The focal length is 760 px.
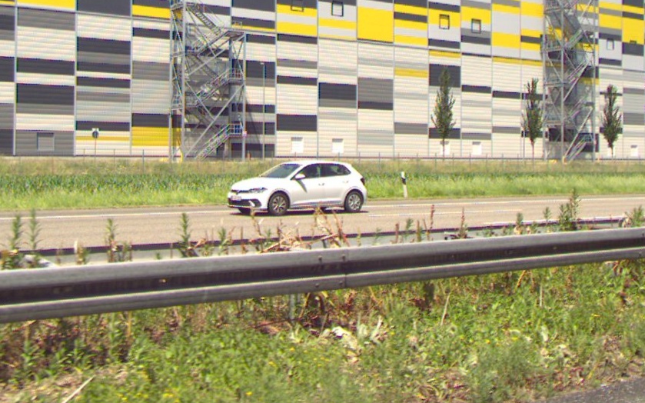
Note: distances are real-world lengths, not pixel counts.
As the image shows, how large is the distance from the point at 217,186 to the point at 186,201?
848cm

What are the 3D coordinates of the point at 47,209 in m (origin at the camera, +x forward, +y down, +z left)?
(19.88, 0.24, 7.49)

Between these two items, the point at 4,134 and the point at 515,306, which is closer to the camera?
the point at 515,306

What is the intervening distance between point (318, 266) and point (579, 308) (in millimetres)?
2260

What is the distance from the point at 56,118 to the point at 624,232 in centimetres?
7494

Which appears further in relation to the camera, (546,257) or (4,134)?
(4,134)

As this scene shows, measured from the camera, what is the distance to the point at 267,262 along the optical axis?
5.42 m

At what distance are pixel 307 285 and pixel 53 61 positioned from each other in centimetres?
7616

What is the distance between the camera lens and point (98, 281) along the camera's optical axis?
15.3 ft

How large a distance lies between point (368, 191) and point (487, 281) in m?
13.8

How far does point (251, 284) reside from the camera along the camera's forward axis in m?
5.30

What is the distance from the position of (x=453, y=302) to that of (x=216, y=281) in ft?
7.53

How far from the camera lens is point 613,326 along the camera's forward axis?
579cm

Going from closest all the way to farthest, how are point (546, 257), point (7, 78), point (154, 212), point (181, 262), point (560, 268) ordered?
point (181, 262)
point (546, 257)
point (560, 268)
point (154, 212)
point (7, 78)

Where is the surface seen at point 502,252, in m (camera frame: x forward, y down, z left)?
(7.00, 0.41, -1.54)

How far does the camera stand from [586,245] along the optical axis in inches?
304

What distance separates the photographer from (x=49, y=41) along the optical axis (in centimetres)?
7464

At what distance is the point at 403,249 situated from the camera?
616 centimetres

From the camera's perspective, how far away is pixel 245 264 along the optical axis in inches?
207

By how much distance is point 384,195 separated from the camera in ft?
73.4

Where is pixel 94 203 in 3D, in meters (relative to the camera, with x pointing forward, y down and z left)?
(22.62, 0.08, 7.04)

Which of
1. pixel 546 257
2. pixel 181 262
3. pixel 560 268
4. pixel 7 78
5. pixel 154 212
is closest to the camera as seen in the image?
pixel 181 262
